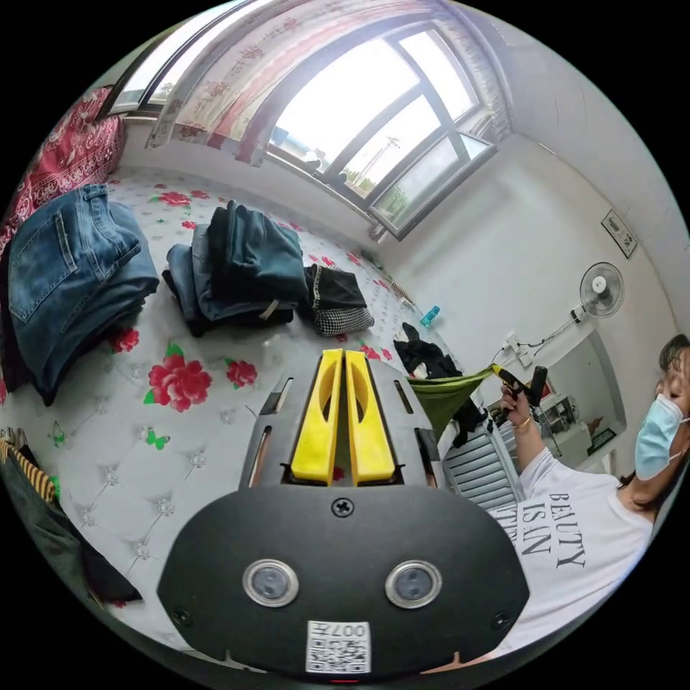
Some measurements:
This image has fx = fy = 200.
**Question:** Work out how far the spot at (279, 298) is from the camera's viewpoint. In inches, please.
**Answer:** The camera is 21.3 in from the spot at (279, 298).

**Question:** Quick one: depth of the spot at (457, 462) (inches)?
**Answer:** Depth: 64.3 in.

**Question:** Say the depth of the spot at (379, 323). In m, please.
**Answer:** Close to 1.212 m.

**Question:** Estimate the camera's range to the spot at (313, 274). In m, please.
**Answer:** It's roughly 0.679 m from the lens.

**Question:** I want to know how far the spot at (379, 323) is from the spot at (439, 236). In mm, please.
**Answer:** approx 1301 mm

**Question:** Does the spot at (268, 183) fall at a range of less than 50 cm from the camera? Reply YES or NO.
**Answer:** NO

